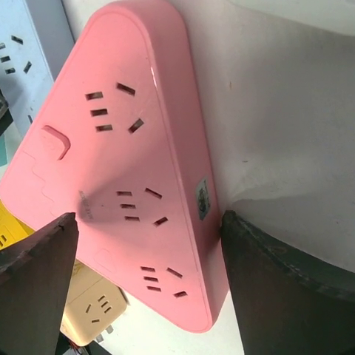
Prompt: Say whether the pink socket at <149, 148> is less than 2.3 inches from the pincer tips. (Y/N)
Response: Y

